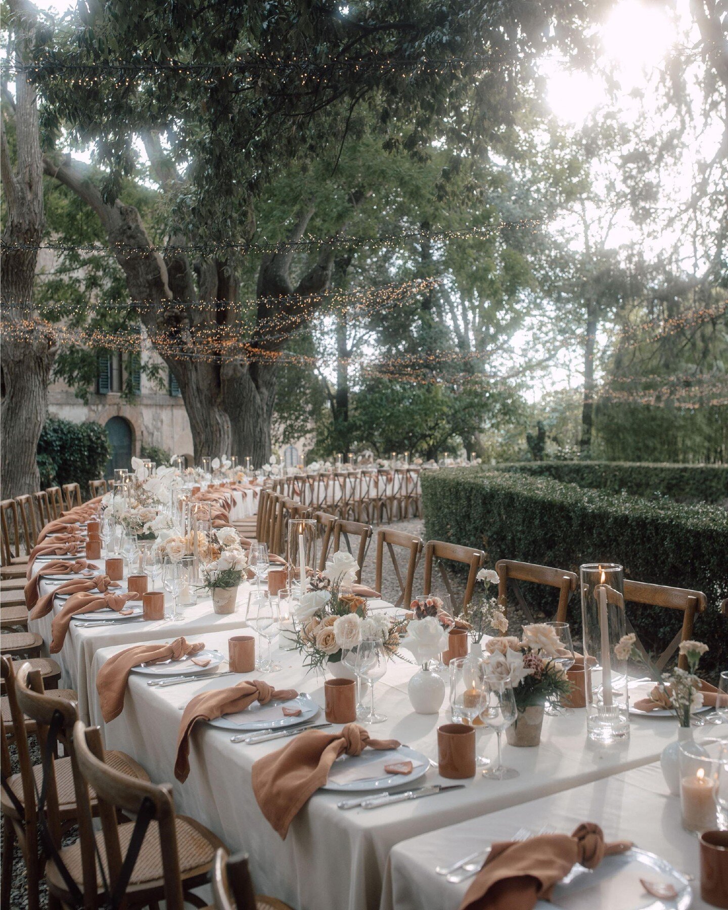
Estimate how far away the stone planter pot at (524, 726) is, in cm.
205.7
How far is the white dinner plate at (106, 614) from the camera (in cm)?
365.0
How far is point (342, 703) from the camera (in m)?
2.238
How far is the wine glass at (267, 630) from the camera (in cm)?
270.3
